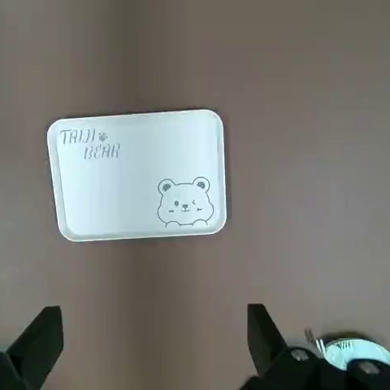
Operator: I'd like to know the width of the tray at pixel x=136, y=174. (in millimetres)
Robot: 312
